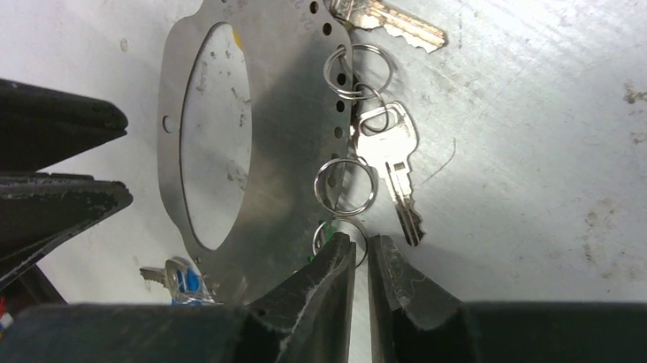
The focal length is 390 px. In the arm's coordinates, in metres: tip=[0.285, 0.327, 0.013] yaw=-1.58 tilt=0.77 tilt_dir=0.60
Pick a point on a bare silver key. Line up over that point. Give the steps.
Bare silver key: pixel (384, 147)
Spot straight below the gripper: (367, 235)
Gap right in the picture ≈ 0.008 m
Gap up in the picture ≈ 0.036 m
Picture right, in the arm's axes = (cos(yaw), sin(yaw)) = (cos(-1.58), sin(-1.58)) = (-0.009, -1.000)
Picture up, in the arm's axes = (-sin(yaw), cos(yaw)) = (1.000, -0.009)
Move = gap right × picture right + gap up × picture up = 0.008 × (-0.009, -1.000) + 0.036 × (1.000, -0.009) = (0.036, -0.008) m
Goal = tip + move = (0.285, 0.327) + (0.036, -0.008) = (0.321, 0.319) m
Length of the move = √(0.036² + (-0.008)²) = 0.037 m
Lined up before moving (within 0.02 m)? 0.037 ≥ 0.02, so no
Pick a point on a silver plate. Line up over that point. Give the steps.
Silver plate: pixel (267, 9)
Spot straight below the gripper: (367, 235)
Gap right in the picture ≈ -0.045 m
Gap up in the picture ≈ 0.089 m
Picture right, in the arm's axes = (cos(yaw), sin(yaw)) = (cos(-1.58), sin(-1.58)) = (-0.009, -1.000)
Picture up, in the arm's axes = (-sin(yaw), cos(yaw)) = (1.000, -0.009)
Move = gap right × picture right + gap up × picture up = -0.045 × (-0.009, -1.000) + 0.089 × (1.000, -0.009) = (0.089, 0.044) m
Goal = tip + move = (0.285, 0.327) + (0.089, 0.044) = (0.374, 0.371) m
Length of the move = √(0.089² + 0.044²) = 0.099 m
Lined up before moving (within 0.02 m)? 0.099 ≥ 0.02, so no
